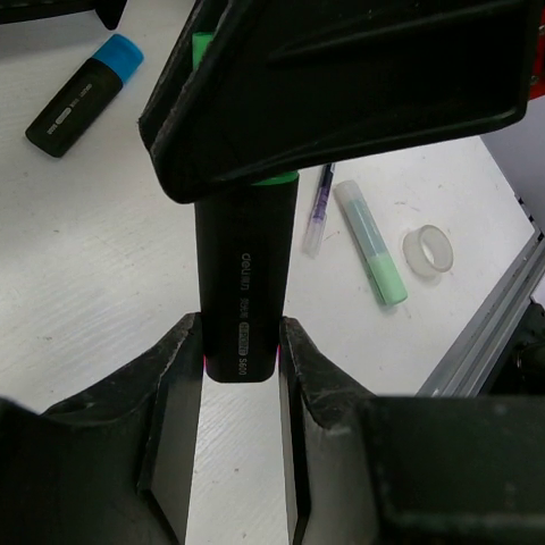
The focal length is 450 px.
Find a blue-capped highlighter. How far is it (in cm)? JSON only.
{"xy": [91, 90], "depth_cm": 28.6}
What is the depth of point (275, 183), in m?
0.118
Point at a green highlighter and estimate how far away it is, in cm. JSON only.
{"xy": [388, 286], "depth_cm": 38.5}
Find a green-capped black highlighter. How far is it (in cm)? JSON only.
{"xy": [245, 224], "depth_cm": 12.2}
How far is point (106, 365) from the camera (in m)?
0.257
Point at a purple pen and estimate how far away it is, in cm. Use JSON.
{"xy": [318, 218], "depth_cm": 37.5}
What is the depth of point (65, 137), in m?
0.273
